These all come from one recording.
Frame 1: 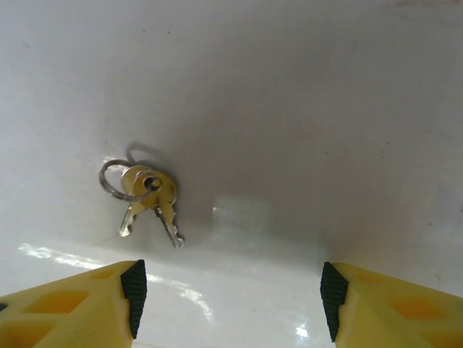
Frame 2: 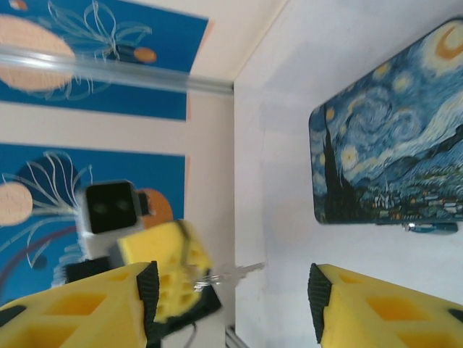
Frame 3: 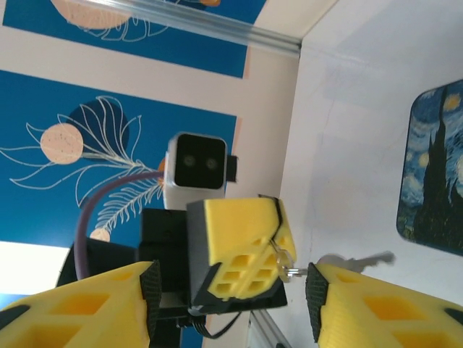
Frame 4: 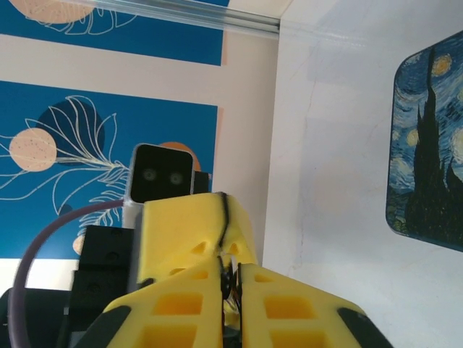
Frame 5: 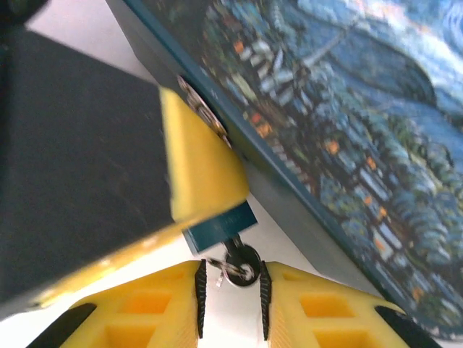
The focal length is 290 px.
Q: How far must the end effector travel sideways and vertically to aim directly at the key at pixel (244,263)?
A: right: 0.003 meters; up: 0.004 meters
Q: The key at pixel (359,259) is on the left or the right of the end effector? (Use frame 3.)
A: right
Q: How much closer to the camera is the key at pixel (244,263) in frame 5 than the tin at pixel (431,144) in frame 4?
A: 0.088 meters
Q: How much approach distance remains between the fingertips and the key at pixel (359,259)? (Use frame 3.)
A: 0.236 meters
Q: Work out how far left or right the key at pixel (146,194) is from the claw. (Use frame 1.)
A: left: 0.029 meters
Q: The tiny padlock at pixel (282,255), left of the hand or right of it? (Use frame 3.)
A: right
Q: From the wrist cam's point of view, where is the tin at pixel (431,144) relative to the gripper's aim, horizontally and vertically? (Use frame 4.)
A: right: 0.127 meters; up: 0.008 meters
